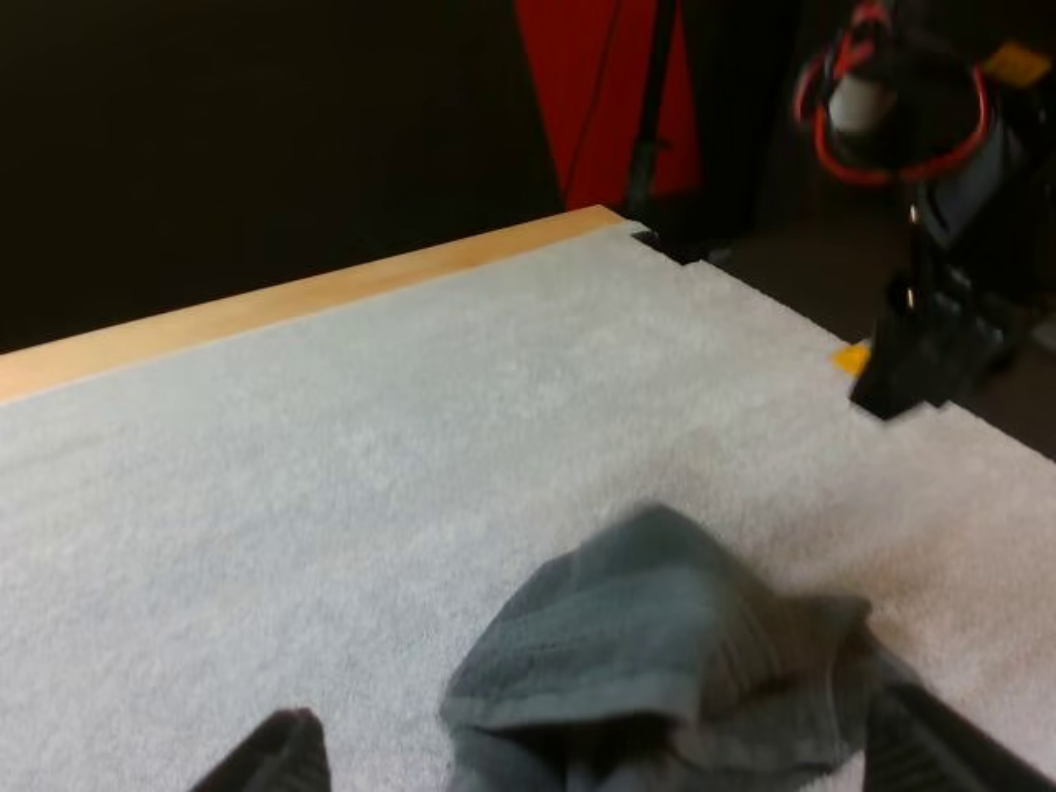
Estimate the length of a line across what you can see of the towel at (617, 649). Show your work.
Real span: about 21.6 cm
Edge pixels: (472, 649), (883, 649)
Span in pixels = 883 - 472 = 411 px
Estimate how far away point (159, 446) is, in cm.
65.9
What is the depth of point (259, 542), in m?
0.59
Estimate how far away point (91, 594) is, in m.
0.56
